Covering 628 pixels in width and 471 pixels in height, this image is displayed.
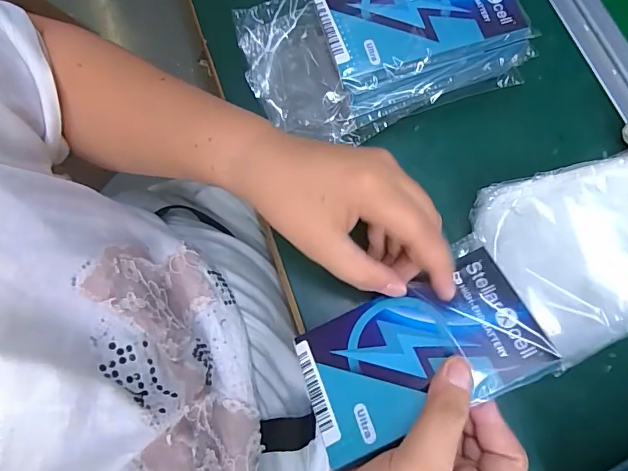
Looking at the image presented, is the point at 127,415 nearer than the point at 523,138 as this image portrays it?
Yes

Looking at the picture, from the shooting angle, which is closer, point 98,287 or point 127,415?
point 127,415

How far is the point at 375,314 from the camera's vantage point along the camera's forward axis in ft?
0.88

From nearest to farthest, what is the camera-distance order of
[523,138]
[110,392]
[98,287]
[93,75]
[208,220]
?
[110,392], [98,287], [93,75], [523,138], [208,220]

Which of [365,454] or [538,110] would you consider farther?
[538,110]

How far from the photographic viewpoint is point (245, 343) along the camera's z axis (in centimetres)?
33.7

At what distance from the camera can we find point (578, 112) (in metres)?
0.33

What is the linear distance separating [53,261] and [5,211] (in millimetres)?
29

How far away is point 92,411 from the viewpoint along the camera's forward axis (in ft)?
0.64

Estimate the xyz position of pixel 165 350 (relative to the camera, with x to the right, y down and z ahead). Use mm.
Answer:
(-81, 63, 256)

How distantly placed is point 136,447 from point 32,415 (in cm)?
4.3

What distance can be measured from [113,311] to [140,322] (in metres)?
0.02

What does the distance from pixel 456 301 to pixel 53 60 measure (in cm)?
28.9

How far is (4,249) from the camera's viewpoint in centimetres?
19.6

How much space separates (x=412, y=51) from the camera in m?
0.28

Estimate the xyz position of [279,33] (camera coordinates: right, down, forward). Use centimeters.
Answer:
(-2.5, -15.1, 31.8)

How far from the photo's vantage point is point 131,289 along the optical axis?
243 mm

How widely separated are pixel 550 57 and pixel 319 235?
0.26m

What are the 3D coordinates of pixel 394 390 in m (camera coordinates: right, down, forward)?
(0.045, 0.084, 0.241)

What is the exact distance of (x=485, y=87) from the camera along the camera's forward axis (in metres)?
0.33

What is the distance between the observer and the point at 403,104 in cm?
30.1

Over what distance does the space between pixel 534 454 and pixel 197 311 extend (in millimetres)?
245

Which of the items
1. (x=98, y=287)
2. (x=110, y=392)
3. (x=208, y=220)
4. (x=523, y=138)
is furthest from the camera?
(x=208, y=220)
